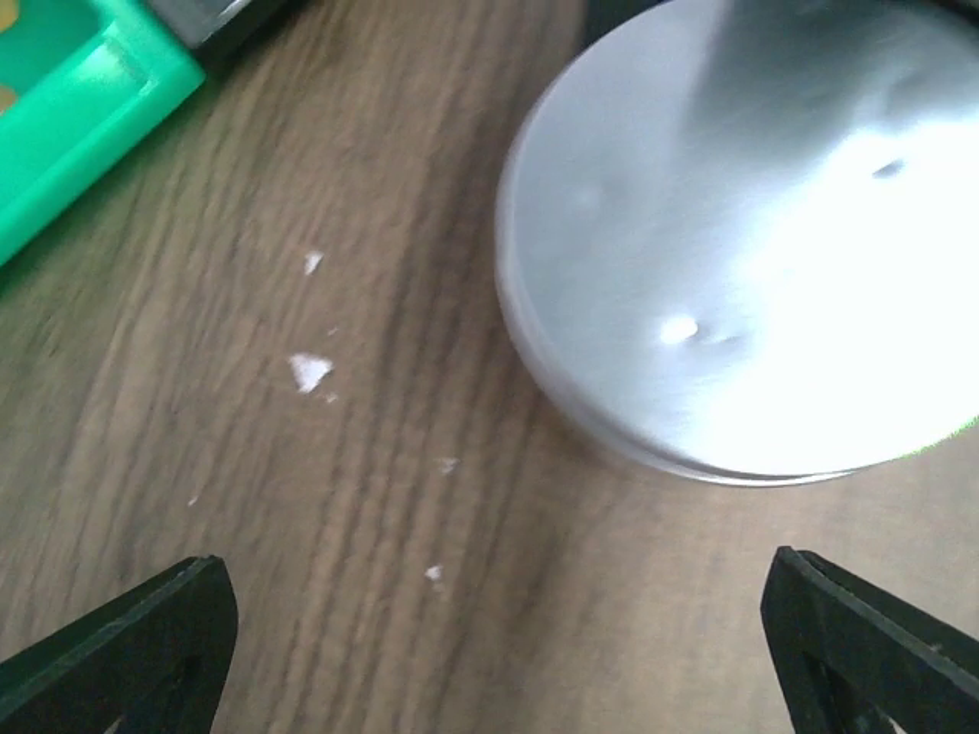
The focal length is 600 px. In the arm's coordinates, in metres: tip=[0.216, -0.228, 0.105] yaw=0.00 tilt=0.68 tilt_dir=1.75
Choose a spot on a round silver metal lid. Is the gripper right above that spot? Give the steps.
Round silver metal lid: at (739, 205)
Spot straight below the gripper: (543, 553)
Gap right in the picture: about 0.042 m
Gap up in the picture: about 0.061 m
Picture right, in the arm's axes = (cos(yaw), sin(yaw)) = (cos(0.00), sin(0.00)) = (1.000, 0.000)
Picture up, in the arm's axes = (-sin(yaw), cos(yaw)) = (0.000, 1.000)
Move = gap right * picture right + gap up * picture up = 0.042 * (1.000, 0.000) + 0.061 * (0.000, 1.000) = (0.042, 0.061) m
Target = tip + move = (0.216, -0.228) + (0.042, 0.061) = (0.258, -0.167) m
Length of the move = sqrt(0.042^2 + 0.061^2) = 0.074 m
Lined up (within 0.02 m)? 0.074 >= 0.02, so no
